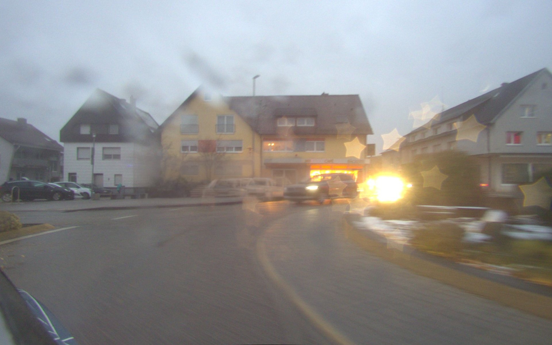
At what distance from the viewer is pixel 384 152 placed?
59223 mm

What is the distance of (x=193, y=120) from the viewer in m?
32.9

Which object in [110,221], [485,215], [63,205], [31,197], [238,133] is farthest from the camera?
[238,133]

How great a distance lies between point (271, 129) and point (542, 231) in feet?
91.6

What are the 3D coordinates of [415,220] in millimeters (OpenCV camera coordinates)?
(3512, 1173, 6993)

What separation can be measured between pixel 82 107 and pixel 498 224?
40780 mm

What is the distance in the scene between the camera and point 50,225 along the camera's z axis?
869 centimetres

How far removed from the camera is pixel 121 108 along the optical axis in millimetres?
36696

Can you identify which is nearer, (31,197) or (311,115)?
(31,197)

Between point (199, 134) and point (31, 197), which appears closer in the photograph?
point (31, 197)

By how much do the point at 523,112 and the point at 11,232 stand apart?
41.0 m

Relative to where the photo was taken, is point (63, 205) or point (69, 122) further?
point (69, 122)

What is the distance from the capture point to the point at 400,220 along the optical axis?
710cm

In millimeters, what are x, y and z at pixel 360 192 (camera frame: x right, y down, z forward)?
(5204, 1191, 16829)

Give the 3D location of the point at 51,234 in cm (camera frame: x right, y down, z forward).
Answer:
(-582, 161, 756)

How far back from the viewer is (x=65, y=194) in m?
20.4

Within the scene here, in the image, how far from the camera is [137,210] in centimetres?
1357

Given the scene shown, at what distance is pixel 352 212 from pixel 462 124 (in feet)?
113

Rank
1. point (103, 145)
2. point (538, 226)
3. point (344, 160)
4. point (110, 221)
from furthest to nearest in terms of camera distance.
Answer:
point (103, 145) → point (344, 160) → point (110, 221) → point (538, 226)

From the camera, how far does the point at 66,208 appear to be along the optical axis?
14.0 m

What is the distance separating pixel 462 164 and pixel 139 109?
45822mm

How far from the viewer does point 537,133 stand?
96.6ft

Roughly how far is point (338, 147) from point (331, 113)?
194 inches
